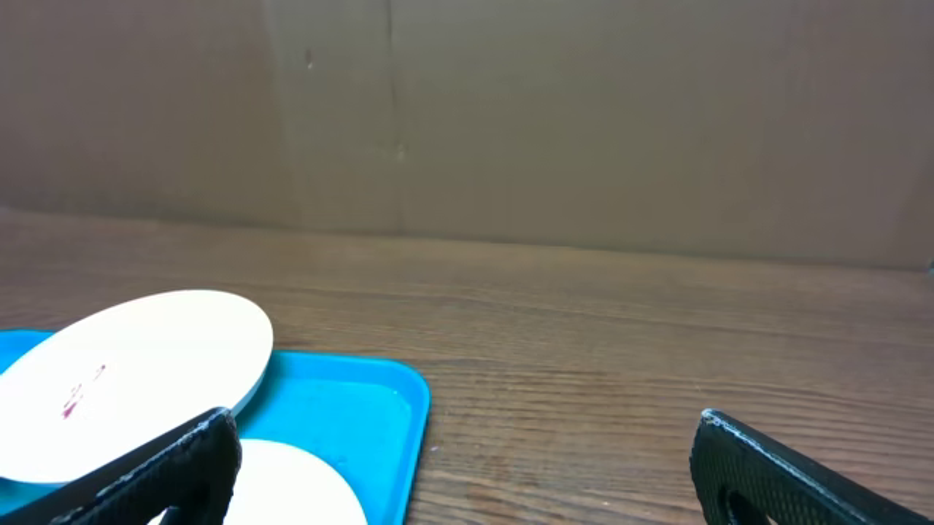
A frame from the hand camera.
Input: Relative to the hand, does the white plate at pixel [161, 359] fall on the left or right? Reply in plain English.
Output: I'm going with left.
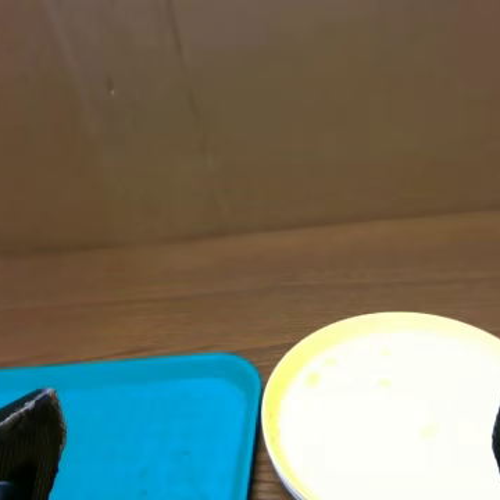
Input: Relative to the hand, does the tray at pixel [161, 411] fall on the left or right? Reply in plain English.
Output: I'm going with left.
